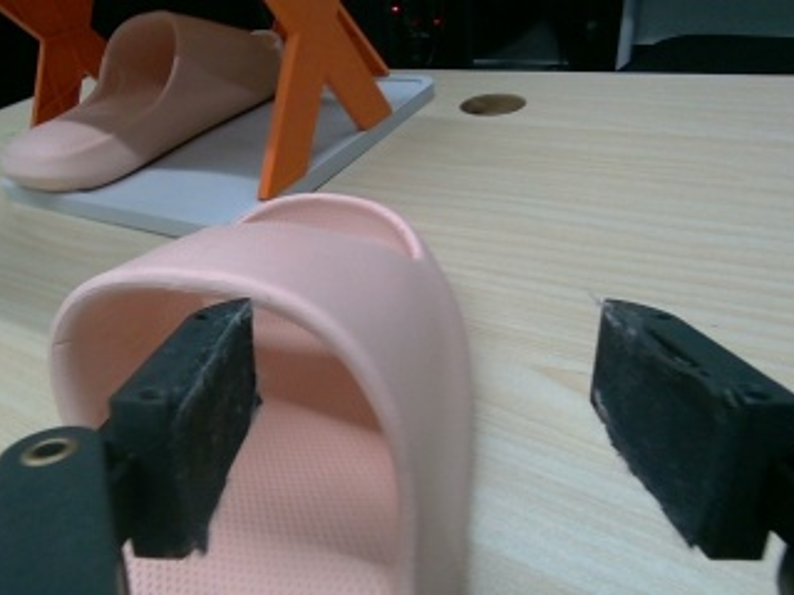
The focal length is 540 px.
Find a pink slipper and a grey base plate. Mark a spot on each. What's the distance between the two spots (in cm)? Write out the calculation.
Pink slipper: at (192, 68), depth ≈ 38.6 cm
Grey base plate: at (192, 192), depth ≈ 32.0 cm
Difference across the image ≈ 10.5 cm
Depth difference = 38.6 − 32.0 = 6.6 cm
Straight-line distance = √(difference across the image² + depth difference²) = √(10.5² + 6.6²) = 12.4 cm
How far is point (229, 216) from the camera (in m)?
0.286
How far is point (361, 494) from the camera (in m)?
0.161
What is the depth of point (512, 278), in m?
0.235
